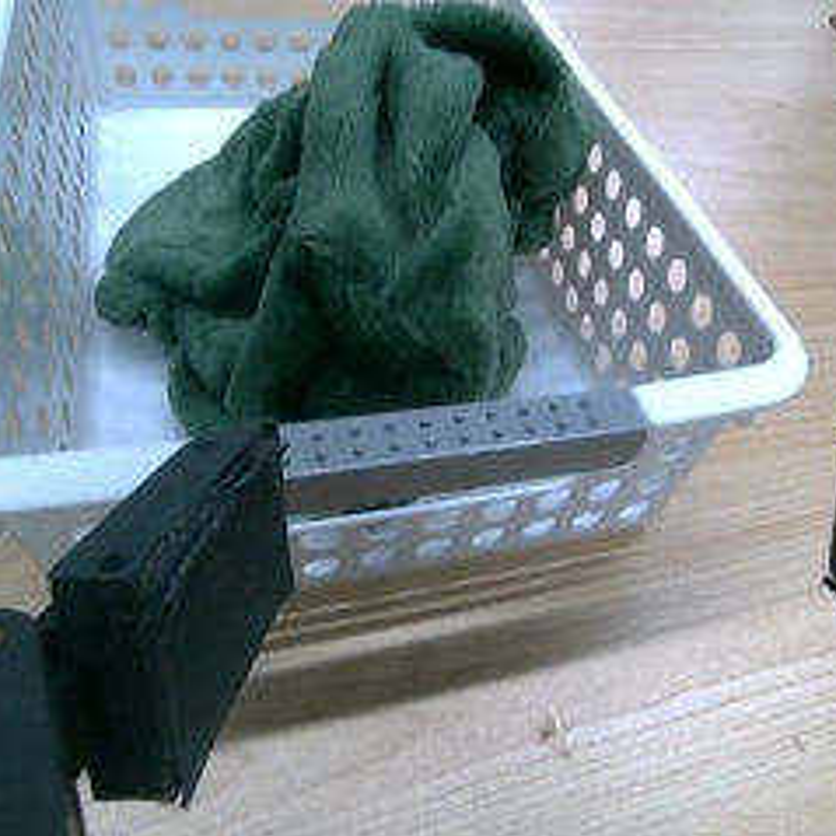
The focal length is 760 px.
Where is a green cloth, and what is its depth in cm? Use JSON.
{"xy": [309, 267], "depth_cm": 16.7}
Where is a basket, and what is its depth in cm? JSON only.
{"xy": [36, 428], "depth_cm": 17.1}
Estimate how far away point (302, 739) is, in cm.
17.1
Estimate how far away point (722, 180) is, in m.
0.36
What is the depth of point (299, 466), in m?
0.13
